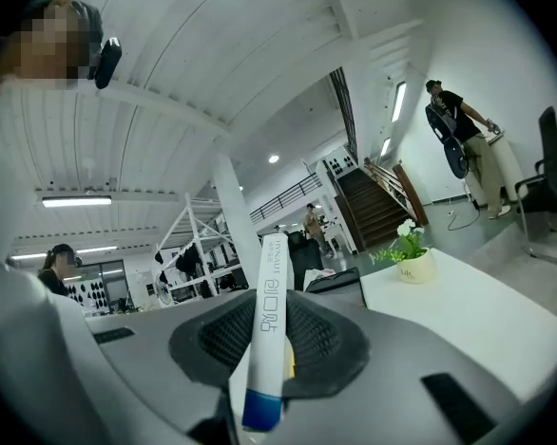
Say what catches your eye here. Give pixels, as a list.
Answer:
- bandage box (268, 305)

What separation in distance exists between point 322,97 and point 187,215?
21.109 ft

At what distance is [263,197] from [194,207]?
22.842 feet

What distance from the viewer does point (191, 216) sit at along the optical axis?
1478mm

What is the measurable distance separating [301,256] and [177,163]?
2.444 metres

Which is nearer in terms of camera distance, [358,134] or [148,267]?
[358,134]

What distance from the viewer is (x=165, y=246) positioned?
7.841 ft

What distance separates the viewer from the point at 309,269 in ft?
4.362

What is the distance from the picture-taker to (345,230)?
2.892 m

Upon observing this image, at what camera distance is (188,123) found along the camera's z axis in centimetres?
148.9

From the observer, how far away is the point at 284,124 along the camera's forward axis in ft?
17.603

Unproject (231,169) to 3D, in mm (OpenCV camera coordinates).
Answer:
(-710, -810, 2042)

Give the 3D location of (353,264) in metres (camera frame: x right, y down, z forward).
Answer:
(1.300, 0.726, 2.302)

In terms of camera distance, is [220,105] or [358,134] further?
[358,134]

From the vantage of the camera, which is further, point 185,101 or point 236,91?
point 236,91

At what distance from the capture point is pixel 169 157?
1817 mm

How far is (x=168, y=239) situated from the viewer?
7.037ft

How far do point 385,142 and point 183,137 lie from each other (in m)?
4.937
